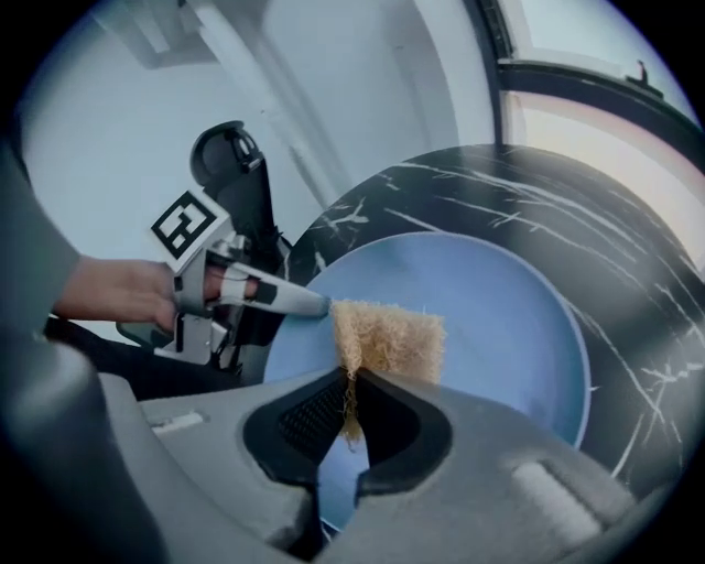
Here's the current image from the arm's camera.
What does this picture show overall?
Two grippers, one of them hand-held, are gripping a tan fibrous piece of material over a blue plate on a dark marbled round table.

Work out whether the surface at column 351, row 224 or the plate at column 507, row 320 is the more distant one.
surface at column 351, row 224

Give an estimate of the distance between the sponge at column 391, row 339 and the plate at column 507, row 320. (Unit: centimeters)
9.9

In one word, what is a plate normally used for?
Serving

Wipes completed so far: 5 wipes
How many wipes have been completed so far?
5 wipes

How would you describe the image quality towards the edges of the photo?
Dark and blurry

